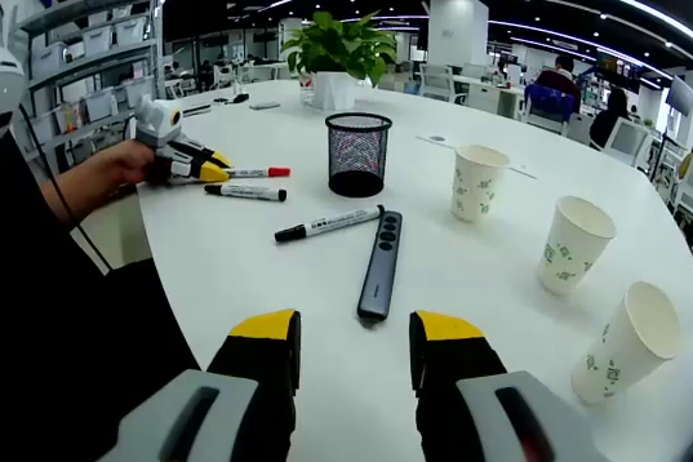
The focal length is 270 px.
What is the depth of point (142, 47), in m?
1.67
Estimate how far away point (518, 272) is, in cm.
23.7
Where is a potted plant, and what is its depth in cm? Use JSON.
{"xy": [341, 53], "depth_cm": 73.8}
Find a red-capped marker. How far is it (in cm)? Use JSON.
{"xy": [275, 172], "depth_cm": 41.9}
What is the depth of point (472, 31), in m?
4.25
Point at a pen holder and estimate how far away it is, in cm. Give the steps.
Position in the image: (358, 134)
Endpoints: (329, 154), (385, 154)
Span in the image = 385 − 329 = 56 px
Real span ≈ 7.3 cm
Distance from the camera = focal length × real span / span in the image = 270 × 7.3 / 56 = 35.2 cm
